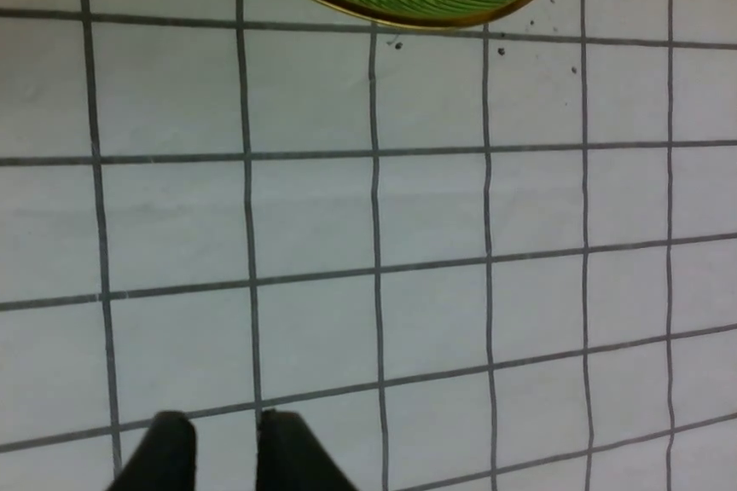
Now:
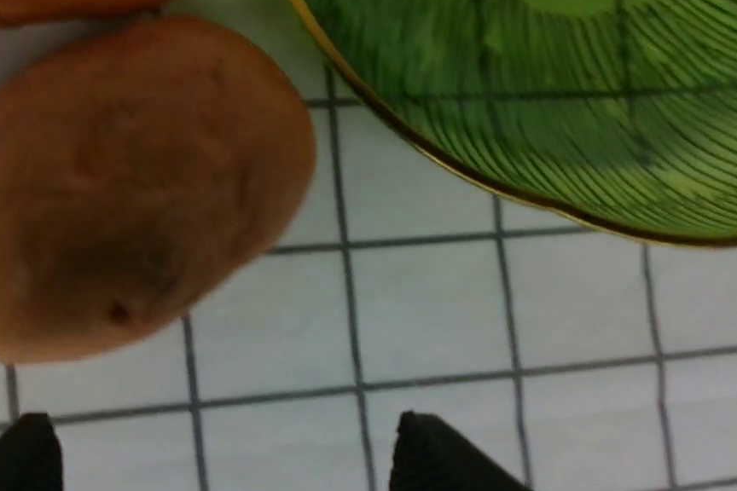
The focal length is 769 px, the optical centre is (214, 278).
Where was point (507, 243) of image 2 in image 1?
[247, 33]
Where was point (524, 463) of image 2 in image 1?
[248, 242]
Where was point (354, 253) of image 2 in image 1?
[95, 25]
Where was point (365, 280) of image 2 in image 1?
[105, 53]
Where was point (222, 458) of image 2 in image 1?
out of view
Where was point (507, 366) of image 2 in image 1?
[239, 150]
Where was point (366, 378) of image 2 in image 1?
[103, 151]
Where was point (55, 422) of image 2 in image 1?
out of view
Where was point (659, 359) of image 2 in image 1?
[375, 154]
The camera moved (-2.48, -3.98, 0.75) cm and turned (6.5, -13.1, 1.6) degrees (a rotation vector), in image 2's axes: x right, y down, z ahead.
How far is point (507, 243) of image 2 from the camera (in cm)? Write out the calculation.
Same point in image 1: (247, 33)
Lens distortion: small
Corrected for the turn = (247, 33) rotated by (-6.5, 13.1, -1.6) degrees = (419, 116)
Shift in y = 116 - 243 = -127 px
Pixels from centre = 116 - 278 = -162 px
Depth = (focal length * move down - pixels from centre * move ahead) / shift = (769 * (-3.98) - (-162) * 0.75) / (-127) = (-3060.62 - (-121.5)) / (-127) = -2939.12 / (-127) = 23.1 cm
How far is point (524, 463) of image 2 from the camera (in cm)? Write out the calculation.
Same point in image 1: (248, 242)
Lens distortion: small
Corrected for the turn = (248, 242) rotated by (-6.5, 13.1, -1.6) degrees = (430, 327)
Shift in y = 327 - 463 = -136 px
Pixels from centre = 327 - 278 = 49 px
Depth = (focal length * move down - pixels from centre * move ahead) / shift = (769 * (-3.98) - 49 * 0.75) / (-136) = (-3060.62 - 36.75) / (-136) = -3097.37 / (-136) = 22.8 cm
